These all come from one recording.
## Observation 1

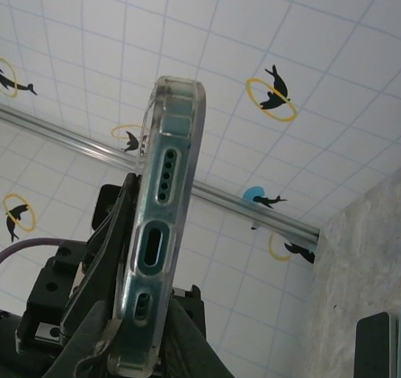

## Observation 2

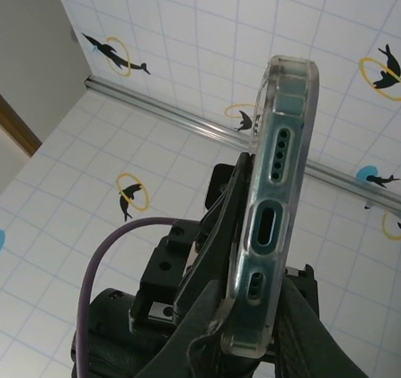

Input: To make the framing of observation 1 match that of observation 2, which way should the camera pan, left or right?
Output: left
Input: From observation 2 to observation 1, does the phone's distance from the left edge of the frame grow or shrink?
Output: shrink
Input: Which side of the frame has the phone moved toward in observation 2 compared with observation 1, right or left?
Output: right
